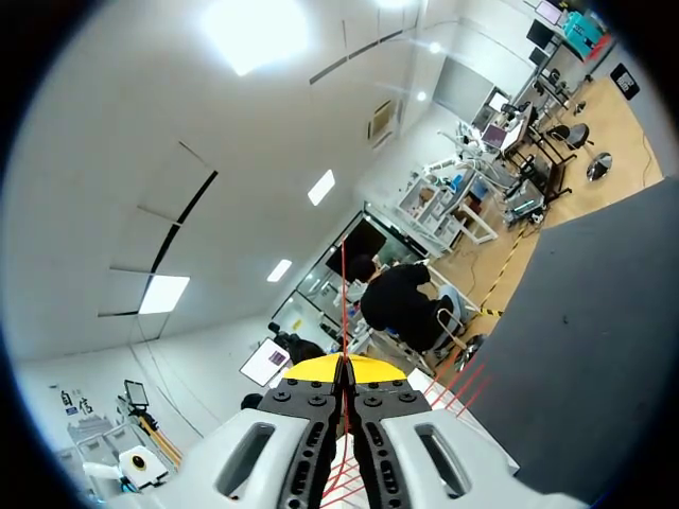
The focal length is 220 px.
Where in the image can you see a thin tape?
(344,301)

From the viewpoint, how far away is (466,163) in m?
2.135

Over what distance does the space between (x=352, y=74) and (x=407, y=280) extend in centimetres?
244.5

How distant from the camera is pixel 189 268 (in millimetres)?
2181

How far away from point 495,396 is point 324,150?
3251 mm

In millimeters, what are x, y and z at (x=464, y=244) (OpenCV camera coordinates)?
(2217, -275, 3752)

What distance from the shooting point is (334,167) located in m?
3.585

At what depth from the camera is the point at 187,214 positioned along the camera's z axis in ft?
5.501

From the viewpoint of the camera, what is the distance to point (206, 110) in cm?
112.2

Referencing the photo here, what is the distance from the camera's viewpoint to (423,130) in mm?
4639

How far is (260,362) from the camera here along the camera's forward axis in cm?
224.6

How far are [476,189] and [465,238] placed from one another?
1535 millimetres

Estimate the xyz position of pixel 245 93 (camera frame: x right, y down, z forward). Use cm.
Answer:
(-78.8, -130.9, 128.1)

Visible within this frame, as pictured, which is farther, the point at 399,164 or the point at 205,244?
the point at 399,164

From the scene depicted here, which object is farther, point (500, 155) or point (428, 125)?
point (428, 125)

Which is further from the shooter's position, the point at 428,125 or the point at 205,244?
the point at 428,125

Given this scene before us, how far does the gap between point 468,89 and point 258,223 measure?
546.5 centimetres

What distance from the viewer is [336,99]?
2.215 meters
